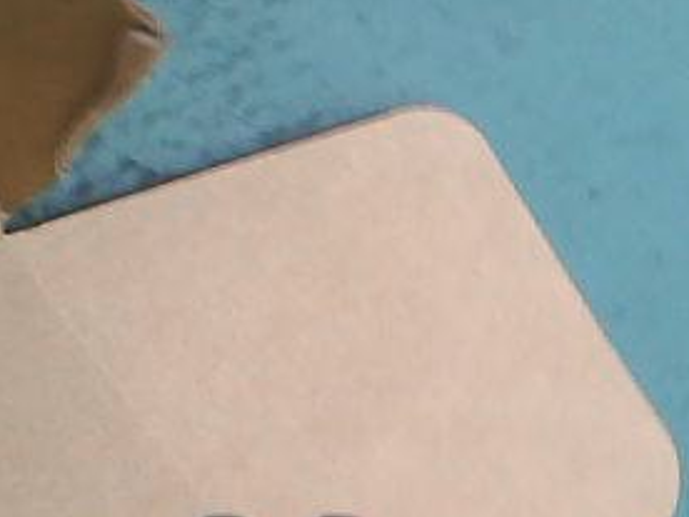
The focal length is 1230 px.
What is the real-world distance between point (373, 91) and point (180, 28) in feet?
0.147

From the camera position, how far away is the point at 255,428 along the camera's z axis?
26.6 centimetres

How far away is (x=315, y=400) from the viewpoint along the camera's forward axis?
0.888 ft

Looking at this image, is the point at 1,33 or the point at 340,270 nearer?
the point at 1,33

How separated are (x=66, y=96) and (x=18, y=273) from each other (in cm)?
6.0

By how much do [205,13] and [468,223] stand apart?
76mm

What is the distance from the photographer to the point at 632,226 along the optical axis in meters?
0.298

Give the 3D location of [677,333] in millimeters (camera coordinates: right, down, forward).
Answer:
(81, 18, 306)

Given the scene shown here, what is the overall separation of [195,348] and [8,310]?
0.040m

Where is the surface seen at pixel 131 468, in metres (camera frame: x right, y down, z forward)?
(-0.045, 0.044, 0.256)

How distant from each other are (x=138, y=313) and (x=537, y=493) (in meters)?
0.107

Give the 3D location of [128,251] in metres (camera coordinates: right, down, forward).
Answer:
(-0.044, -0.002, 0.251)

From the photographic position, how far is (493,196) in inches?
11.16

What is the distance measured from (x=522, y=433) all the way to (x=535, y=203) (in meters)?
0.054

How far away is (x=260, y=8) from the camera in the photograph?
0.259m

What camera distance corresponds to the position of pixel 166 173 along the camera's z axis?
0.254 metres

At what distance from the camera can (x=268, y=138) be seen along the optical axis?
0.858 feet

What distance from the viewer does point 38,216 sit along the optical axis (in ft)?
0.801

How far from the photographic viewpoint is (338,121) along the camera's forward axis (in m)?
0.268
